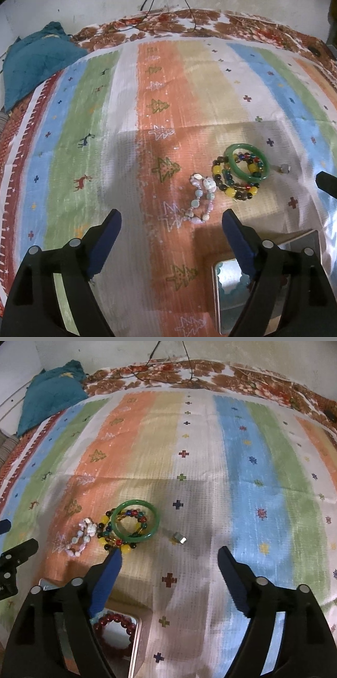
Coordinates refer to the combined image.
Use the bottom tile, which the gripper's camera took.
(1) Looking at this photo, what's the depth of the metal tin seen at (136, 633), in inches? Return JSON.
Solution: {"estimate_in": 4.5}
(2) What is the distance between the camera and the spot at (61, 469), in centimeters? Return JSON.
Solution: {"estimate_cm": 31.1}
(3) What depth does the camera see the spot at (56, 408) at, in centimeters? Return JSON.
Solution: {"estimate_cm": 47.6}
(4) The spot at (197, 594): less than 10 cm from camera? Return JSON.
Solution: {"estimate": false}
